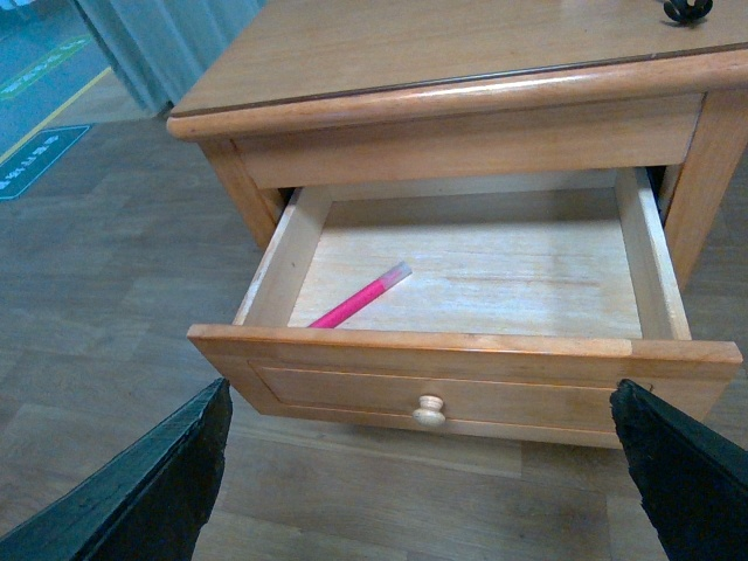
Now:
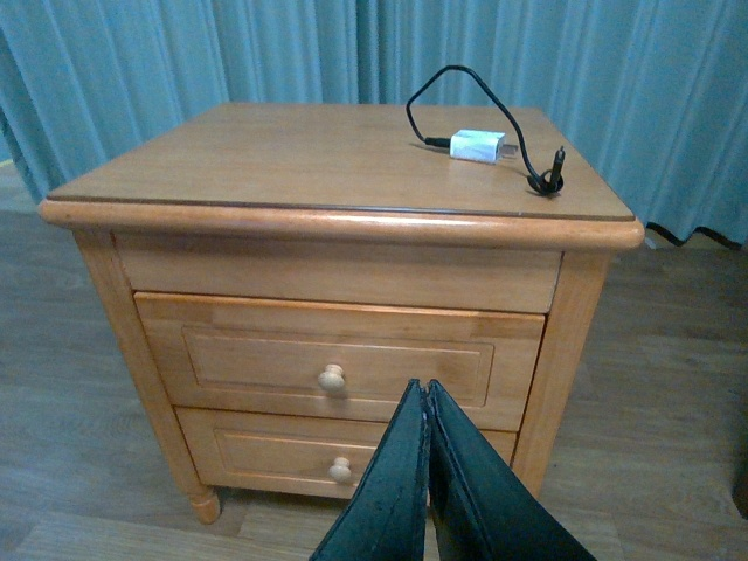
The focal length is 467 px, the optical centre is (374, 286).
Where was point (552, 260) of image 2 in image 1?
[691, 103]
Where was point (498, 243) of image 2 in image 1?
[625, 94]
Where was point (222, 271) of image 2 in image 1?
[336, 162]
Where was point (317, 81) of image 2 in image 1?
out of view
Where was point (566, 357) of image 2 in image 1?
[701, 208]
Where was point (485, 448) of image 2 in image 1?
on the gripper
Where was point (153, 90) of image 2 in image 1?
out of view
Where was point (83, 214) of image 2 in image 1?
[205, 126]
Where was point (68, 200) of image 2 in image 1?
[190, 115]
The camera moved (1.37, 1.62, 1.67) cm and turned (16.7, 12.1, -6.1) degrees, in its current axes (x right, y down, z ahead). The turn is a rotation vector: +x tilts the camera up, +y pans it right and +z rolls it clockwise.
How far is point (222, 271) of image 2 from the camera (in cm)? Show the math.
Same point in image 1: (336, 162)
Lens distortion: small
Without the rotation = (336, 162) rotated by (-16.7, -12.1, 6.1) degrees = (243, 291)
Parallax in x = 243 - 222 = 21 px
Pixels from centre = 243 - 374 = -131 px
Depth = (focal length * move right - pixels from centre * move ahead) / parallax = (467 * 1.37 - (-131) * 1.67) / 21 = (639.79 - (-218.77)) / 21 = 858.56 / 21 = 40.9 cm
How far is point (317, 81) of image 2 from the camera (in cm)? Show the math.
Same point in image 1: out of view, so can't triangulate
Estimated depth ≈ 122.4 cm
